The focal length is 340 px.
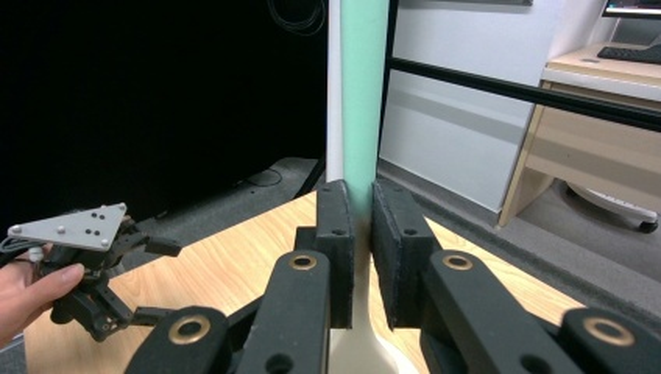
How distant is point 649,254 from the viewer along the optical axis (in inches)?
57.24

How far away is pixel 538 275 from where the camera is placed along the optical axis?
1.350m

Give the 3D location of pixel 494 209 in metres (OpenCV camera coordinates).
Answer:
(0.767, 0.107, 1.569)

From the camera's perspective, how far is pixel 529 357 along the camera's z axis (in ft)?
0.155

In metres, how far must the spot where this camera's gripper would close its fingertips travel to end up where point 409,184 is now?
1.816

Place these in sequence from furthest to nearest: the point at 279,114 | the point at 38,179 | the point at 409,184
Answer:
the point at 409,184, the point at 279,114, the point at 38,179

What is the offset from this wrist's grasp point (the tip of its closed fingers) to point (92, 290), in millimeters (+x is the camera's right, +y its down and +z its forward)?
(-241, 96, 217)

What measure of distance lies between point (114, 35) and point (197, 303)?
110.0 cm

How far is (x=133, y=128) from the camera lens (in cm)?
131.4

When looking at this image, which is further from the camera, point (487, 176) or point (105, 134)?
point (487, 176)

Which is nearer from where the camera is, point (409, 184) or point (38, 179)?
point (38, 179)

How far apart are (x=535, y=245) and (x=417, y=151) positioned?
0.693 meters

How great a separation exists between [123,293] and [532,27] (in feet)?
4.714

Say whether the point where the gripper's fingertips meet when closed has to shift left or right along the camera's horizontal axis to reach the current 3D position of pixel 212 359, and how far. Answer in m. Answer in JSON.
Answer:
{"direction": "left", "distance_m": 0.026}

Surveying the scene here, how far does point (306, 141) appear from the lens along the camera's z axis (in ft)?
6.411

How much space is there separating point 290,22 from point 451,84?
77.5cm

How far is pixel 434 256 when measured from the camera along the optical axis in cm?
7.1

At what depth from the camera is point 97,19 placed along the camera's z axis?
3.588 feet

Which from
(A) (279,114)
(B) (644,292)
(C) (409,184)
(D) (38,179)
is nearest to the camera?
(D) (38,179)

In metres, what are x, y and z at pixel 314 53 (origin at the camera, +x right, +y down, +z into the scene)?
(-0.080, -0.676, 1.722)

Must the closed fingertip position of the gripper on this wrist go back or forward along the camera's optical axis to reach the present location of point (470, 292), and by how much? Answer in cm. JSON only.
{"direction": "back", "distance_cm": 5.3}

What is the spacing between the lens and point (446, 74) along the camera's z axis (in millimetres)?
1164

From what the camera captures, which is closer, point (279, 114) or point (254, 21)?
point (254, 21)

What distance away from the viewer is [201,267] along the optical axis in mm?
526

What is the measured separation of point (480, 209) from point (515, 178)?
230 mm

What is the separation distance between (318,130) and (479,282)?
194.8cm

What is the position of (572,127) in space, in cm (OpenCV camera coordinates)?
(89.0, -21.8, 123.2)
